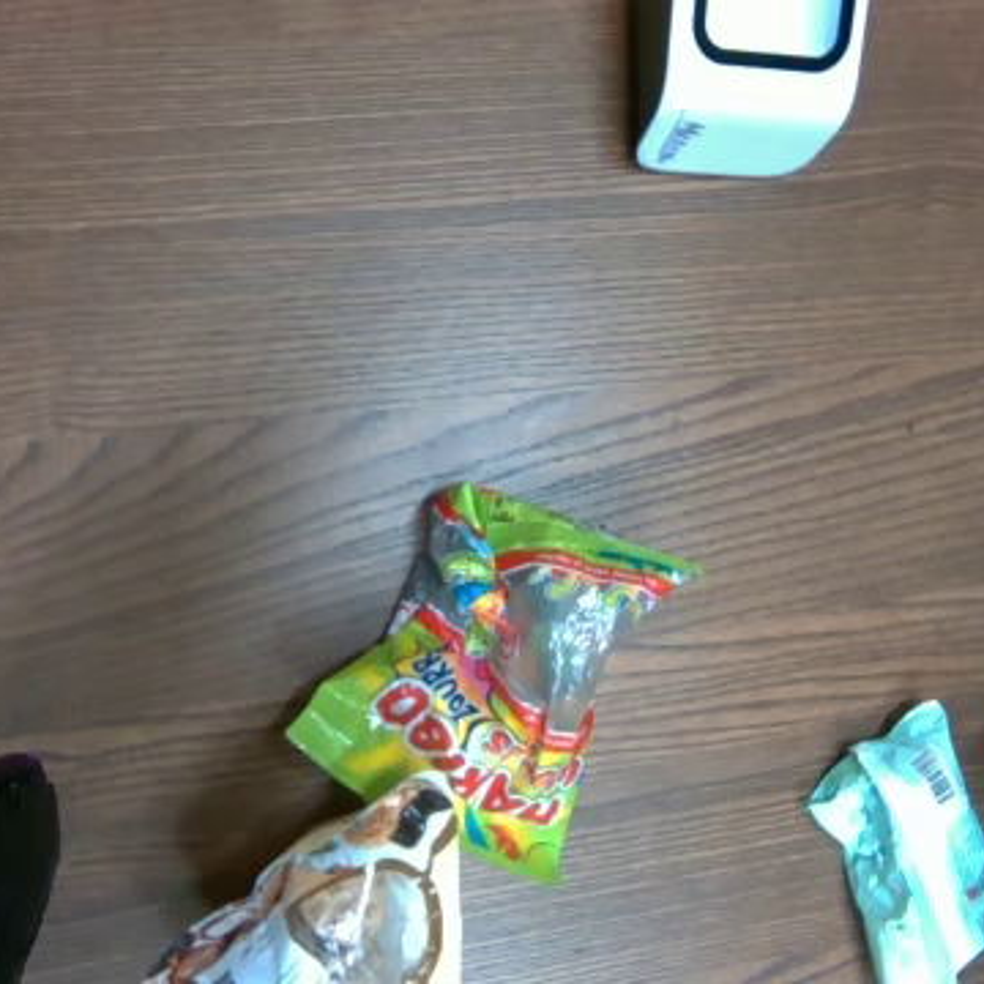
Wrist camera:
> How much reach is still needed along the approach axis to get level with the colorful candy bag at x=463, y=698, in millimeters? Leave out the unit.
222
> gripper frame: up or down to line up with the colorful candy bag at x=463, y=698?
down
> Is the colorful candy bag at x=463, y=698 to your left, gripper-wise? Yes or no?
Yes
